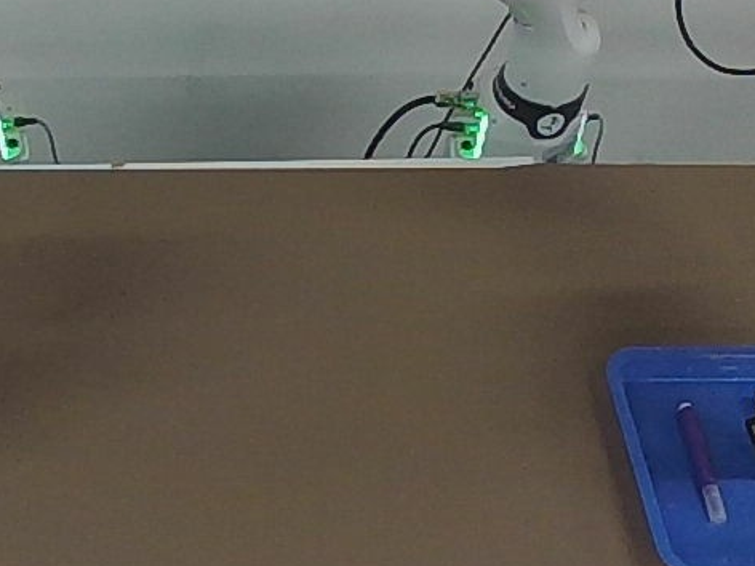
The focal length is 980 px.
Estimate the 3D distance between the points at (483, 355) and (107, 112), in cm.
113.2
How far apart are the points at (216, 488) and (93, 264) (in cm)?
32.8
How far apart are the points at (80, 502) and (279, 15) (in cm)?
115.2
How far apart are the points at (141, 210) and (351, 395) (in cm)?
36.3
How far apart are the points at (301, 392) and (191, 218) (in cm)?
28.4
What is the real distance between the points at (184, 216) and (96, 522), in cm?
41.4
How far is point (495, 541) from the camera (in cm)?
95.6
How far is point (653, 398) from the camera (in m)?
1.044
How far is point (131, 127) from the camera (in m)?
1.996
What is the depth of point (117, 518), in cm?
96.4
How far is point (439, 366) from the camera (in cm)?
107.4
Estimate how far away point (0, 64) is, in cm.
185.5
